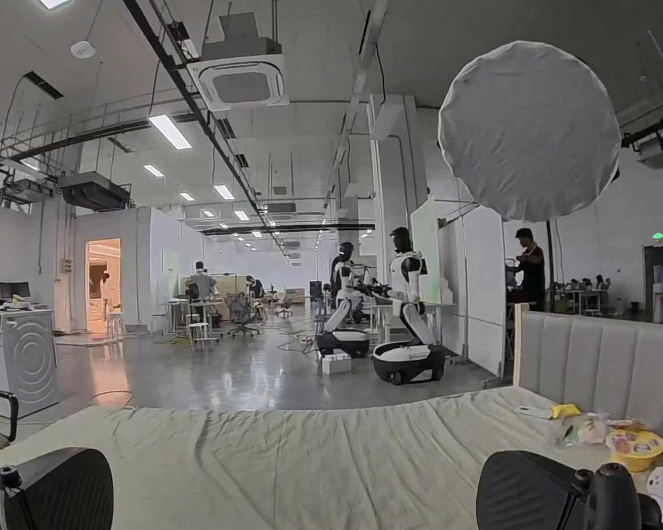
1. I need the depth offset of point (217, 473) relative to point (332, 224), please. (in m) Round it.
-7.0
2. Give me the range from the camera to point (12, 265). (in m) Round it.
4.8
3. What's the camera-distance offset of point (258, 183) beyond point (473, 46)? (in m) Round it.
3.6
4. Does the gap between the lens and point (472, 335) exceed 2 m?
yes
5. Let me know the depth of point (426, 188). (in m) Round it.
6.6
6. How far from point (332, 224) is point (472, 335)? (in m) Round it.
4.8
